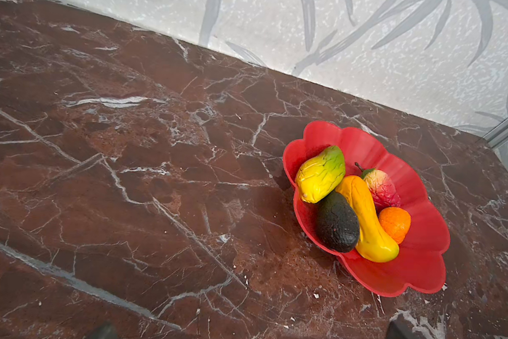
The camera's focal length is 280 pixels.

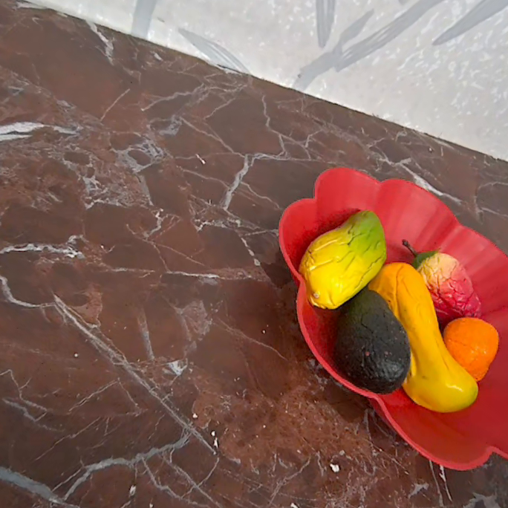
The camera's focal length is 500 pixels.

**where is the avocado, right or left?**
right

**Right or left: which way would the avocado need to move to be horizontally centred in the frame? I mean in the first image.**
left

